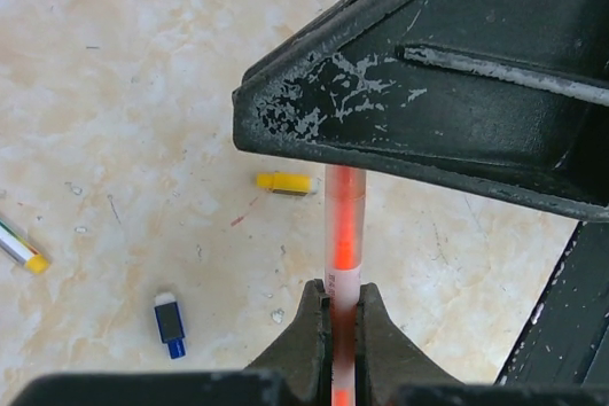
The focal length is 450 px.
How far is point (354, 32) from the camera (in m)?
0.082
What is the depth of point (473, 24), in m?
0.084
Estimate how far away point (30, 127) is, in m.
0.263
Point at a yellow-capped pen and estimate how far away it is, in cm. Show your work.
Pixel: (285, 184)
Opposite edges: (256, 180), (314, 186)
Span in the image = sqrt((314 - 256)^2 + (186 - 180)^2) = 58 px
Actual span ≈ 3.8 cm
Depth = focal length * actual span / span in the image = 450 * 3.8 / 58 = 29.5 cm
